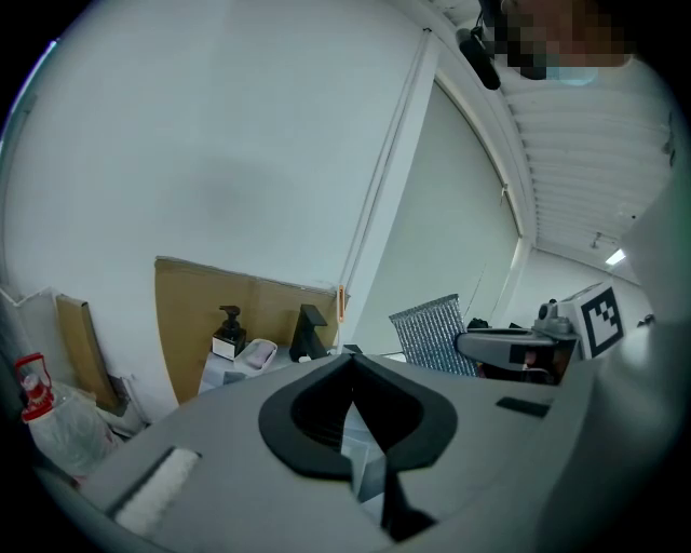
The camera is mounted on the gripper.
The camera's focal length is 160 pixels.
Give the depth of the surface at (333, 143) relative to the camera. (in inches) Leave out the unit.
17.2
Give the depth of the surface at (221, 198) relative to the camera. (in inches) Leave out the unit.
13.7
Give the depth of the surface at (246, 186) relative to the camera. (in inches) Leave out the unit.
14.6
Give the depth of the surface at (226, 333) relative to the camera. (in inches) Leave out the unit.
13.2
